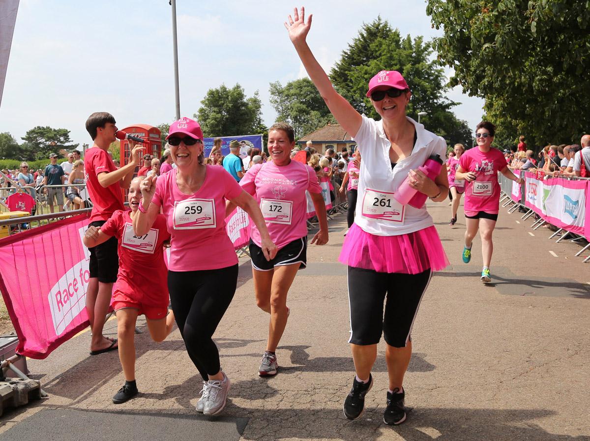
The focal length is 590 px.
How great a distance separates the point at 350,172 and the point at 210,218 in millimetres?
8973

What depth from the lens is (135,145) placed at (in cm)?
545

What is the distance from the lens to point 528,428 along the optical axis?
3.60 m

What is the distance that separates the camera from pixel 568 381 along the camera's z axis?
440 centimetres

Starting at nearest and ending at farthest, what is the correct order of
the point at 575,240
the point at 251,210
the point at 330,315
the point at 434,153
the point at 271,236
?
1. the point at 434,153
2. the point at 251,210
3. the point at 271,236
4. the point at 330,315
5. the point at 575,240

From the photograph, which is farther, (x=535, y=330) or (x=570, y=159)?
(x=570, y=159)

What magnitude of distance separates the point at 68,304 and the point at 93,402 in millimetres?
1497

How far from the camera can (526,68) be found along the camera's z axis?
68.2ft

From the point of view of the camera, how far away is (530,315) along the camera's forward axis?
21.2 feet

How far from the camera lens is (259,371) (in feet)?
15.5

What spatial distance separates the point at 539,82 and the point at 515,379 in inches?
716

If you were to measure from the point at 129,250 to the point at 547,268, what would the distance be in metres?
7.26

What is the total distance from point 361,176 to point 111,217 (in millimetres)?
2167

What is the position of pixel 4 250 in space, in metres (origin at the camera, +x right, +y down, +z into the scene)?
(-2.27, 0.24, 4.59)

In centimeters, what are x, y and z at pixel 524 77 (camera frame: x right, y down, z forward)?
(825, -515, 2109)

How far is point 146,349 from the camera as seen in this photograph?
5.54 metres

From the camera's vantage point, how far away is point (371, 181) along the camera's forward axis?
3.61 metres

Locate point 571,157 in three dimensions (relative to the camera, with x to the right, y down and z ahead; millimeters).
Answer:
(6980, -1597, 14836)

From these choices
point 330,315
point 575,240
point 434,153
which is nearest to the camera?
point 434,153

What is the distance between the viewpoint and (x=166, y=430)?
147 inches

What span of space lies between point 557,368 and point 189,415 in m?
2.91

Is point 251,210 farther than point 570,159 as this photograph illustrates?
No
